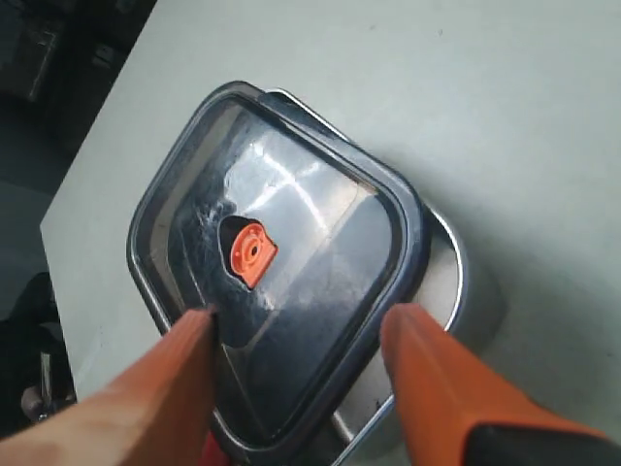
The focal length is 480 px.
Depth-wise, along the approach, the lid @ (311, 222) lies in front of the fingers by 12.1 centimeters.
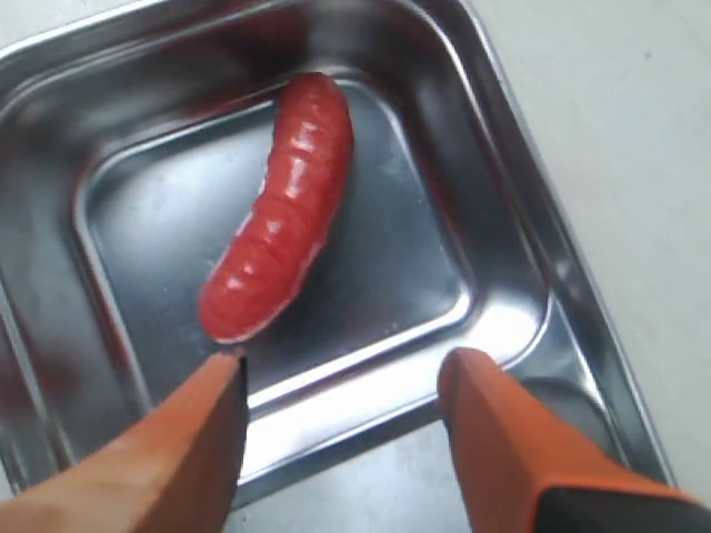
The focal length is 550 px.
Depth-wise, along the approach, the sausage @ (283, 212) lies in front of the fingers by 5.8 centimeters.
